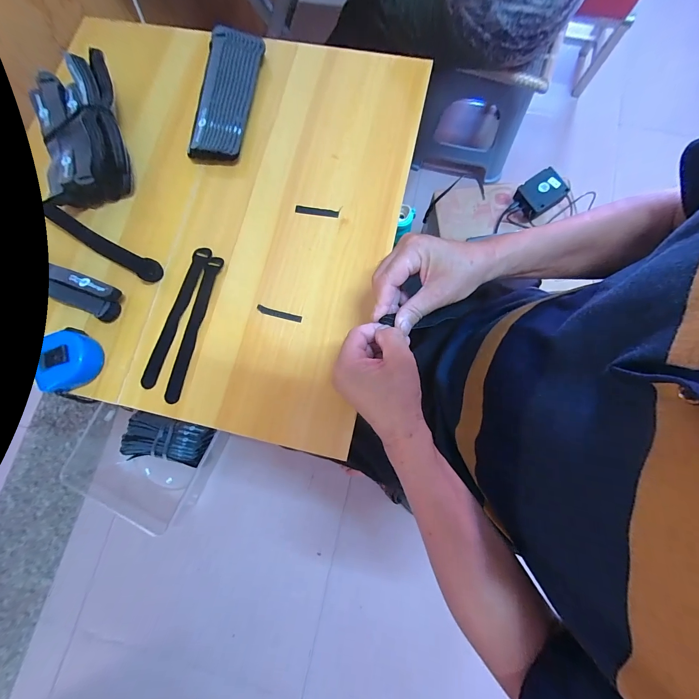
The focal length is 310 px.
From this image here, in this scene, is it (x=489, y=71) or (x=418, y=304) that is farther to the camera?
(x=489, y=71)

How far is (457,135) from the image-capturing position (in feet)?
3.607

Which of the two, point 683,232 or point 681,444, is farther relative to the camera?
point 683,232

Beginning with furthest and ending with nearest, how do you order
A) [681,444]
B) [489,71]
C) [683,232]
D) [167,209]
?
[489,71]
[167,209]
[683,232]
[681,444]

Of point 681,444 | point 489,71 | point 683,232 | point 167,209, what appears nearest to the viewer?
point 681,444

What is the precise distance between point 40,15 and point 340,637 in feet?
4.621

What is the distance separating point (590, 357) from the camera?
0.744 ft

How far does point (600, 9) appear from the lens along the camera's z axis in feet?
2.546

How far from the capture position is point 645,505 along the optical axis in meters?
0.162

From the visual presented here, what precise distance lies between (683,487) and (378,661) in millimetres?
950

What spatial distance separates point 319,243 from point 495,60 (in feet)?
2.032

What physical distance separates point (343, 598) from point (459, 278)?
87.6 centimetres

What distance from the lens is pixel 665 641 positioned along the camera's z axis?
0.148 meters

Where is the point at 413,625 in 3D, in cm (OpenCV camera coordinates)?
(16.7, 71.9, 79.8)

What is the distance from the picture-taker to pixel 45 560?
2.651ft

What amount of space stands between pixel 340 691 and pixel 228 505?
20.38 inches

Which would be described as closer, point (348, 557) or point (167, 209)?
point (167, 209)

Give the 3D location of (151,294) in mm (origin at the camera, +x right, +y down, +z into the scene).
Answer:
(-268, -74, 415)

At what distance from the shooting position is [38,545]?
2.673 feet

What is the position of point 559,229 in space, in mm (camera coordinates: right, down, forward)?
(216, -123, 315)

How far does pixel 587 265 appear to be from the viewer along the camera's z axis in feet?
1.067

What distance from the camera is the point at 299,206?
0.428 meters

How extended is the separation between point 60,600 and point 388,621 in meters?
0.842
